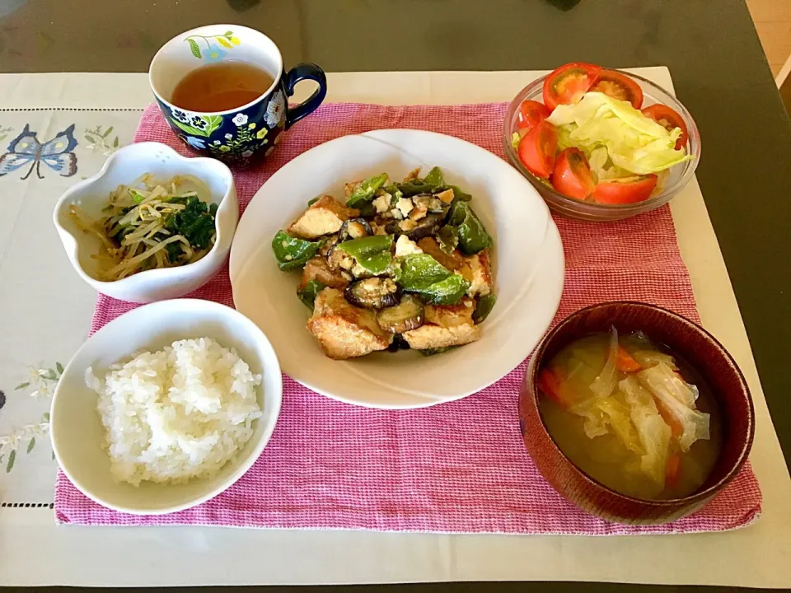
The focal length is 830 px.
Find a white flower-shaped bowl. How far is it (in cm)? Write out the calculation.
Location: (124, 175)
Opposite edges: (61, 240), (237, 200)
Apparent size = sqrt((237 - 61)^2 + (240 - 200)^2) = 180 px
Actual size ≈ 12.3 cm
Distance = focal length * actual size / apparent size = 830 * 12.3 / 180 = 56.7 cm
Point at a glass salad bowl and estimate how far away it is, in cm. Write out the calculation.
Location: (603, 208)
Opposite edges: (506, 152), (697, 164)
Apparent size = sqrt((697 - 506)^2 + (164 - 152)^2) = 191 px
Actual size ≈ 14.1 cm
Distance = focal length * actual size / apparent size = 830 * 14.1 / 191 = 61.3 cm
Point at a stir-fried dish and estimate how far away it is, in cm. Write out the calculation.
Location: (390, 266)
Opposite edges: (278, 263), (491, 269)
Apparent size = sqrt((491 - 278)^2 + (269 - 263)^2) = 213 px
Actual size ≈ 14.0 cm
Distance = focal length * actual size / apparent size = 830 * 14.0 / 213 = 54.6 cm
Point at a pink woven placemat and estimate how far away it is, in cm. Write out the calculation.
Location: (431, 440)
Opposite edges: (55, 504), (693, 311)
Apparent size = sqrt((693 - 55)^2 + (504 - 311)^2) = 667 px
Actual size ≈ 42.4 cm
Distance = focal length * actual size / apparent size = 830 * 42.4 / 667 = 52.8 cm
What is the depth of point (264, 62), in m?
0.624
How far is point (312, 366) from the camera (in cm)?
51.6
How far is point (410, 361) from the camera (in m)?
0.545
